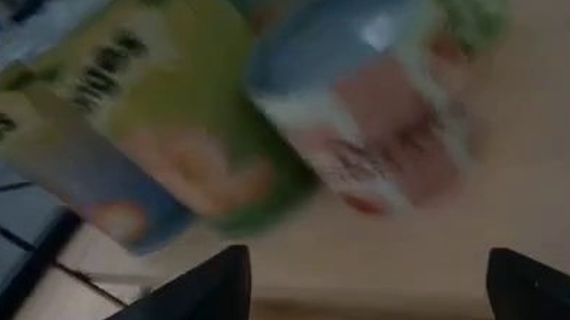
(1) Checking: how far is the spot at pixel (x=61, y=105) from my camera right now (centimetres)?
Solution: 18.8 centimetres
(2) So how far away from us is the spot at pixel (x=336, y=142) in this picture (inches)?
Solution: 5.5 inches
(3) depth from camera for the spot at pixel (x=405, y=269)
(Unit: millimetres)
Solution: 140 millimetres
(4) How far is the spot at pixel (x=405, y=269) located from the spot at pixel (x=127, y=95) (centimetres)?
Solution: 10.2 centimetres
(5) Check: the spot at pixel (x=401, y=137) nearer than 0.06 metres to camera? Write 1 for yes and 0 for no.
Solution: 0
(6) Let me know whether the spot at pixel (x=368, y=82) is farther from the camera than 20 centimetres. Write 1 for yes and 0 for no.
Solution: 0
